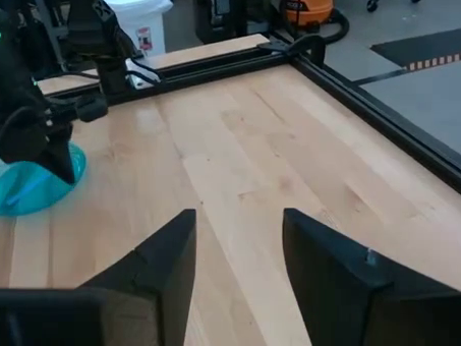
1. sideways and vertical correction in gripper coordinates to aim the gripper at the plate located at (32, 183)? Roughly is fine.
10 inches left and 5 inches down.
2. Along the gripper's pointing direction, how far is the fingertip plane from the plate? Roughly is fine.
About 12 inches.
